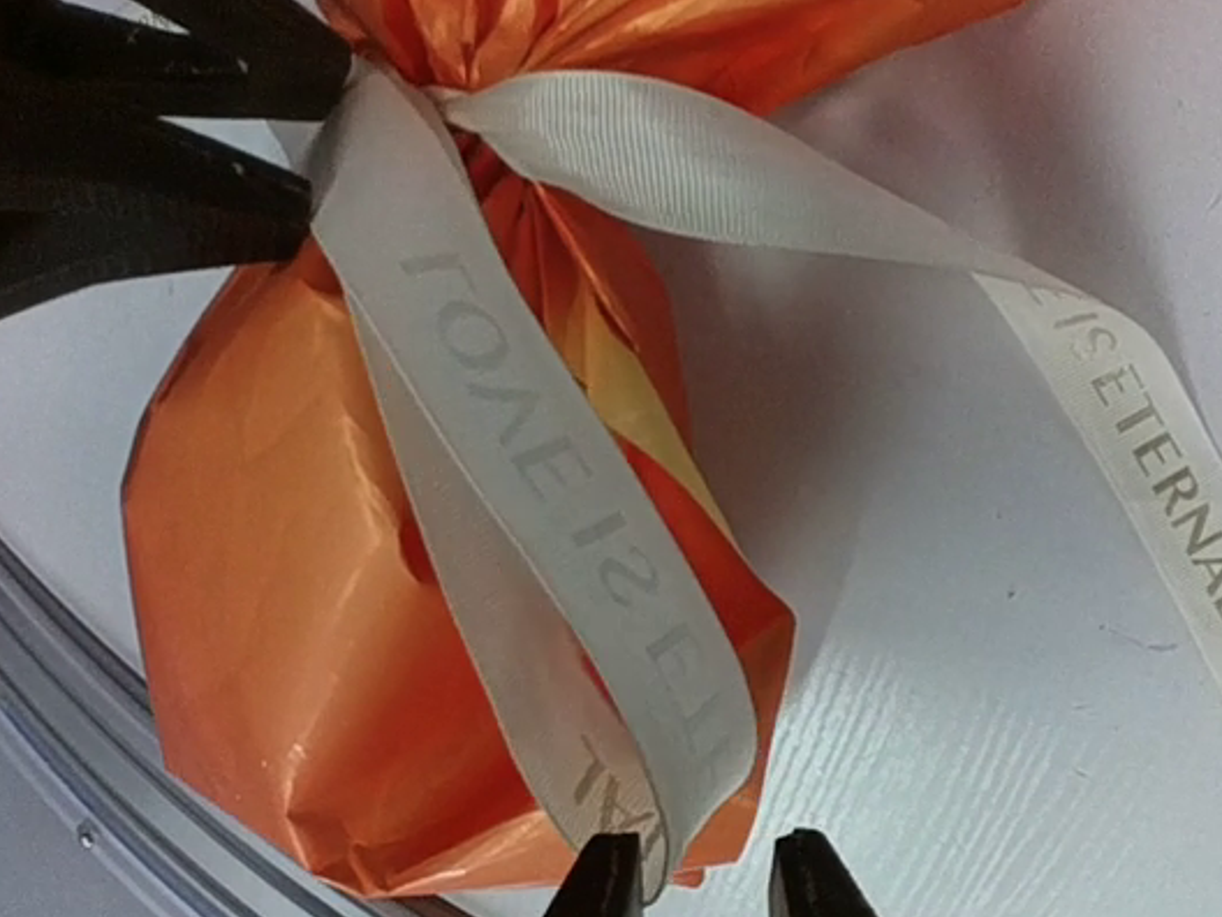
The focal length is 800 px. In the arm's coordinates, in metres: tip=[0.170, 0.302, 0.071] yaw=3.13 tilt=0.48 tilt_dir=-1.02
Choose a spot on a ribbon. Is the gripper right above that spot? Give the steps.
Ribbon: pixel (514, 466)
Spot straight below the gripper: (806, 679)
Error right in the image ≈ -0.025 m
Error up in the image ≈ 0.051 m
Image right, in the arm's axes = (cos(yaw), sin(yaw)) = (cos(3.13), sin(3.13)) = (-1.000, 0.012)
Image up, in the arm's axes = (-sin(yaw), cos(yaw)) = (-0.012, -1.000)
Move = error right × image right + error up × image up = -0.025 × (-1.000, 0.012) + 0.051 × (-0.012, -1.000) = (0.024, -0.051) m
New position = tip + move = (0.170, 0.302) + (0.024, -0.051) = (0.194, 0.251) m
Length of the move = √(0.024² + (-0.051)²) = 0.056 m
Lined up (within 0.02 m)? 0.056 ≥ 0.02, so no
